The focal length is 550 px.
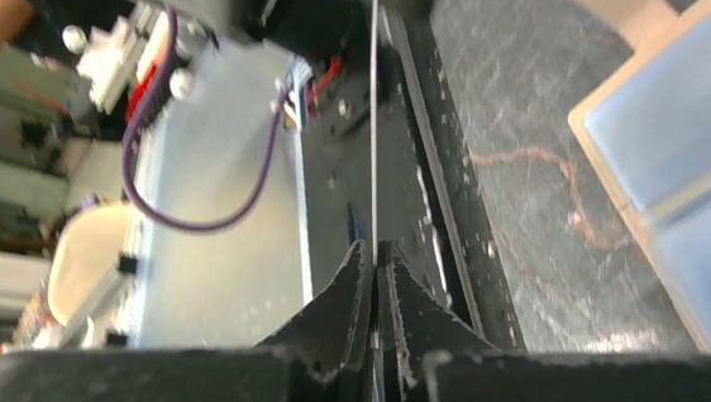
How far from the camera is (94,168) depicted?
4.941 meters

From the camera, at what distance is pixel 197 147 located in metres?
0.693

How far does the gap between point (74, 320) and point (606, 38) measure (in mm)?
839

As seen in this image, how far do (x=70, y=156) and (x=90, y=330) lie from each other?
5050 millimetres

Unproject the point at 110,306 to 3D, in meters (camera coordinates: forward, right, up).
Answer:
(0.764, -0.333, -0.144)

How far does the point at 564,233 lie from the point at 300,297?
0.701 ft

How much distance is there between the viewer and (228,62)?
69.3 cm

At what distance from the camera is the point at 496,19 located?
12.37 inches

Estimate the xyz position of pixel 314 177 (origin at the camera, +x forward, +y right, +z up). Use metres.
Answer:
(0.420, -0.031, 0.018)

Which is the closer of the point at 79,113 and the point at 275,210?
the point at 275,210

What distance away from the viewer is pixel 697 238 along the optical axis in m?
0.185

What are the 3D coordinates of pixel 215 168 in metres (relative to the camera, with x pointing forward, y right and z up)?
(0.612, -0.154, 0.036)

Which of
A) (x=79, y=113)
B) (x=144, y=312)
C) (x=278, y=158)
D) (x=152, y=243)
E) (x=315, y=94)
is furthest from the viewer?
(x=79, y=113)

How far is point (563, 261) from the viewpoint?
23.5 centimetres

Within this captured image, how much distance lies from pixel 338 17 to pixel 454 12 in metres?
0.100

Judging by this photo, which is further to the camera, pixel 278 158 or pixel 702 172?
pixel 278 158

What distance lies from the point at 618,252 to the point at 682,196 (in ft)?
0.110

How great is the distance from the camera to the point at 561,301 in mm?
230

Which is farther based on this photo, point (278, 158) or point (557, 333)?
point (278, 158)

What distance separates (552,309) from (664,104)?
9.6 cm

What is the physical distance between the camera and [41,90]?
16.288 feet

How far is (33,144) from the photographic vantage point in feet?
16.452

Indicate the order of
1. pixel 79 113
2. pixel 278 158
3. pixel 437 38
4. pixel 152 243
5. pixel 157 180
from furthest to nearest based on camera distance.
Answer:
pixel 79 113
pixel 157 180
pixel 152 243
pixel 278 158
pixel 437 38
